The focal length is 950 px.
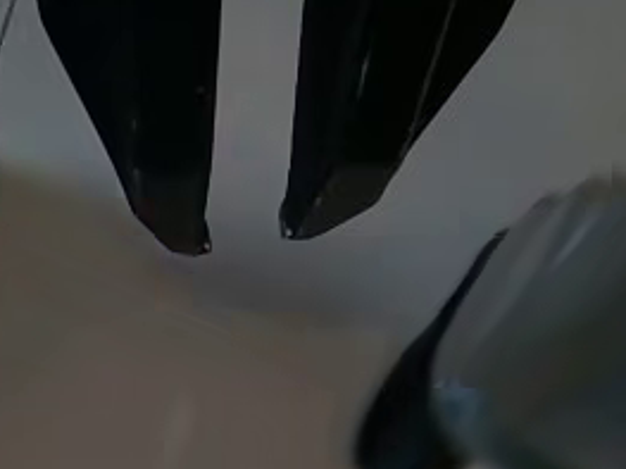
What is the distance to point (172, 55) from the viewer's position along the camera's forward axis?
3.01 inches

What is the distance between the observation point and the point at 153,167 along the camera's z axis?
8.5cm

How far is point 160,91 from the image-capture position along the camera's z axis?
0.08 metres

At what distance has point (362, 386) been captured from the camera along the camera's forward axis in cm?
62.3

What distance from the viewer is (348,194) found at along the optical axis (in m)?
0.09
